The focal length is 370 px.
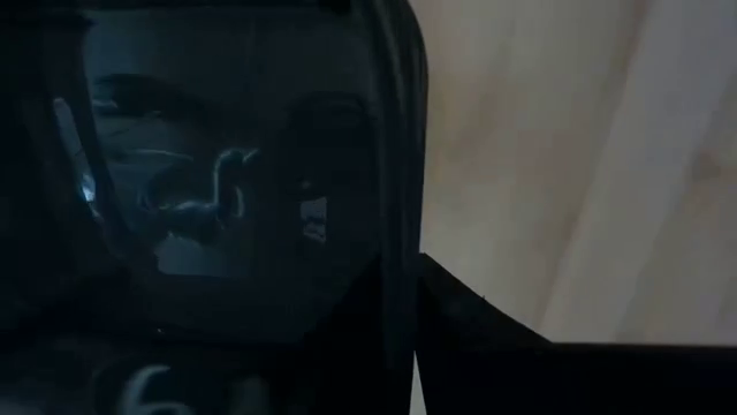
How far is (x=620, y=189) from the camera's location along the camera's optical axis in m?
0.21

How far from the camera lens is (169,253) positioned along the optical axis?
0.680ft

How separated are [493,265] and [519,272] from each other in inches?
0.67

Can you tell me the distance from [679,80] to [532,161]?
0.262 feet

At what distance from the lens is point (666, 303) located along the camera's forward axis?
0.733 feet

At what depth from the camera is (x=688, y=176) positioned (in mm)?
201

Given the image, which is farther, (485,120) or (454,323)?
(485,120)

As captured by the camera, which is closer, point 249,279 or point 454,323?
point 454,323

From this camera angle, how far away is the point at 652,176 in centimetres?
20.5

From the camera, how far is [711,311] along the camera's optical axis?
22.0 centimetres

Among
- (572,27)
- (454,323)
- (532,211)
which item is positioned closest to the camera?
(454,323)

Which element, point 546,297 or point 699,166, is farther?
point 546,297

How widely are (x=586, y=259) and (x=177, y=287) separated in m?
0.24

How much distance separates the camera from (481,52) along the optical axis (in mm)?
205

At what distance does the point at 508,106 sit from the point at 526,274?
10.5 cm

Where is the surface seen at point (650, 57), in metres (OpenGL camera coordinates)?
(0.143, 0.079, -0.189)

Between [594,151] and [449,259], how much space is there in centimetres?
10.6

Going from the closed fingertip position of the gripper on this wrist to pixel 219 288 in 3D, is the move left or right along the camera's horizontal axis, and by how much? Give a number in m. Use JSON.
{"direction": "left", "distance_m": 0.093}

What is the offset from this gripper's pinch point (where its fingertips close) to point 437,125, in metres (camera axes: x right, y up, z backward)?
(0.029, 0.070, -0.112)

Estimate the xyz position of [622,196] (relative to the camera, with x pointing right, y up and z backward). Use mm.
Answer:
(143, 8, -211)

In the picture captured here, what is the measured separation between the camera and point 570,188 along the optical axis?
0.709ft

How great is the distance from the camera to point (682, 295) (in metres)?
0.22

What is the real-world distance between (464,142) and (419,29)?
0.225ft

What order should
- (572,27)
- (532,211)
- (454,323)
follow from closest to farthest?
(454,323), (572,27), (532,211)

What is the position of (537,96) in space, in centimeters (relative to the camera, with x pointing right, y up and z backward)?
(9.2, 6.4, -20.5)

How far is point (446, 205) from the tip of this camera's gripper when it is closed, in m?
0.13

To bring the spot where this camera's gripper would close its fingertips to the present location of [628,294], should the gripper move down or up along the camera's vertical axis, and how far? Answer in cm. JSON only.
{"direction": "down", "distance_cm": 3.2}
